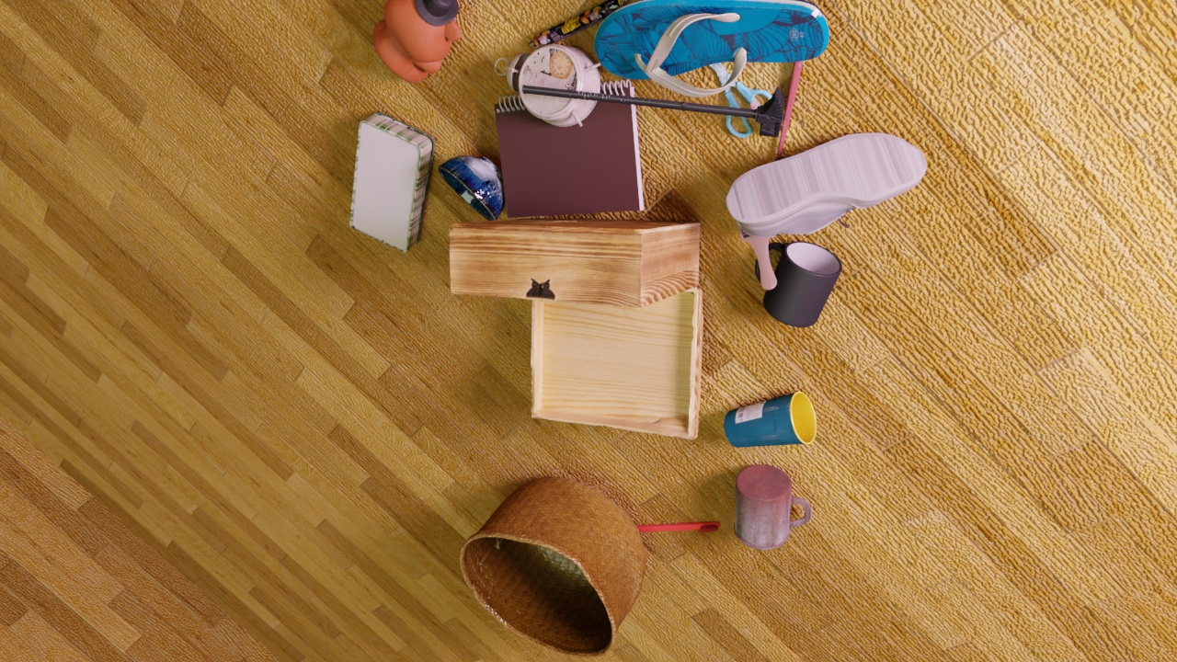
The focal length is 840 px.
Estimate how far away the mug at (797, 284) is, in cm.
113.2
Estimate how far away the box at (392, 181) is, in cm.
133.5
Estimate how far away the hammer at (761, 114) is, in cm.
103.6
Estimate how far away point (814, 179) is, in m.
1.01
